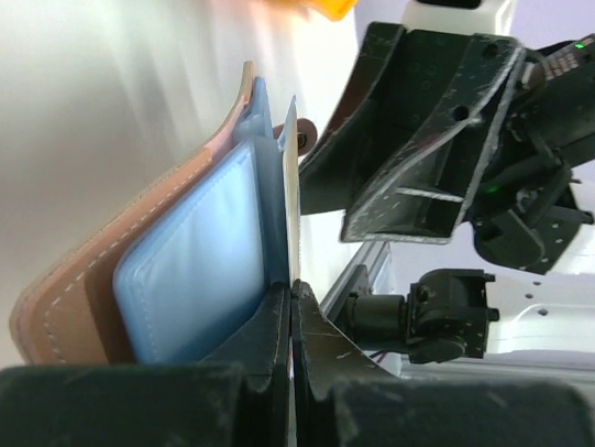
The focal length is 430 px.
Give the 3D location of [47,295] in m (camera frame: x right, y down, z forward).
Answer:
(-0.037, 0.011, 0.063)

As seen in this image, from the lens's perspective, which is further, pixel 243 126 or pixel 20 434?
pixel 243 126

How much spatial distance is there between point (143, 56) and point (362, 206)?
12.7 centimetres

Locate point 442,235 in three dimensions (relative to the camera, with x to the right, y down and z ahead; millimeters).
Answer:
(73, 6, 218)

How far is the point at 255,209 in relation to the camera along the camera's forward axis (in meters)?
0.121

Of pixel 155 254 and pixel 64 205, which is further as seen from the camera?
pixel 64 205

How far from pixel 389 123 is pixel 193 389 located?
21.1 cm

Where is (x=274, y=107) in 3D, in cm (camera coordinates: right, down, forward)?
(-1.8, -9.2, 34.4)

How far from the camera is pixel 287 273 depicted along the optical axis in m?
0.133

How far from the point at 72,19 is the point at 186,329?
0.478 ft

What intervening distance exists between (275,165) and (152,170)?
103 mm

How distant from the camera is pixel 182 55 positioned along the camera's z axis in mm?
234

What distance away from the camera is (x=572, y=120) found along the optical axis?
0.239 metres

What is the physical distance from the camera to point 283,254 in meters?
0.130

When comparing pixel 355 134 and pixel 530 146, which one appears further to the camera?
pixel 530 146

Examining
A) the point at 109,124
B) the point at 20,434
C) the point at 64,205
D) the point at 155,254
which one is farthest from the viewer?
the point at 109,124

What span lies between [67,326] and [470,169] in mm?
191

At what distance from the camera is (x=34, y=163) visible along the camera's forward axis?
0.149 metres

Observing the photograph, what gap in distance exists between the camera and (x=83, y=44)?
0.172 m

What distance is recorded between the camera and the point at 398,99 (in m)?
0.224

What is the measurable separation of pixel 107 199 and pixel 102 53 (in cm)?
6.3

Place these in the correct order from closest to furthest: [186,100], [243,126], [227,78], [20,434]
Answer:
1. [20,434]
2. [243,126]
3. [186,100]
4. [227,78]

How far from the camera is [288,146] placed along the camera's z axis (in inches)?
5.20
